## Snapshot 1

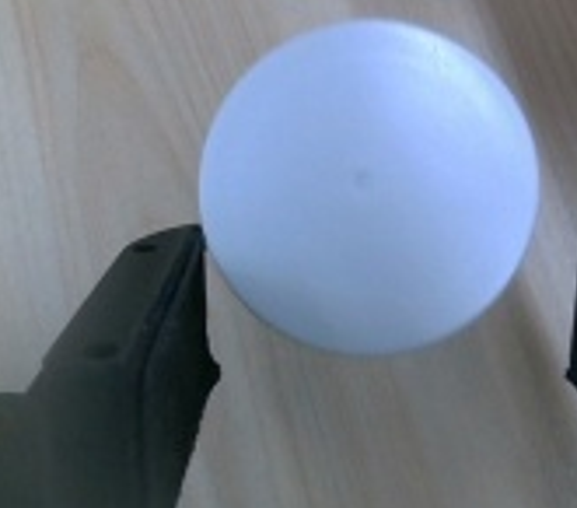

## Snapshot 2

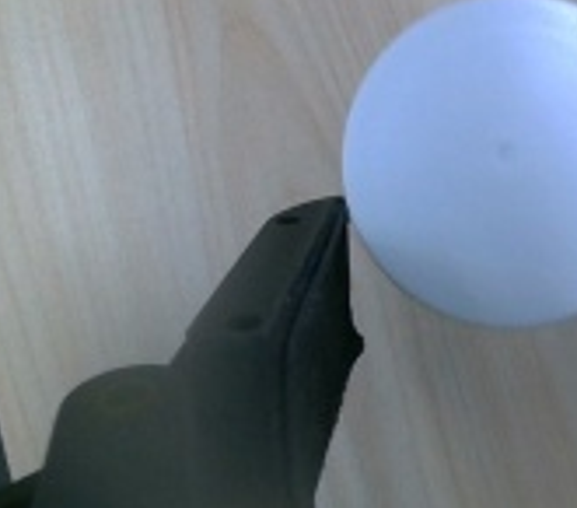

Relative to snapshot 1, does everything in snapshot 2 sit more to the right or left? Right
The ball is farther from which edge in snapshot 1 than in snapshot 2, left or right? Right
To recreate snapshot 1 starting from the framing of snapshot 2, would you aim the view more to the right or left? Right
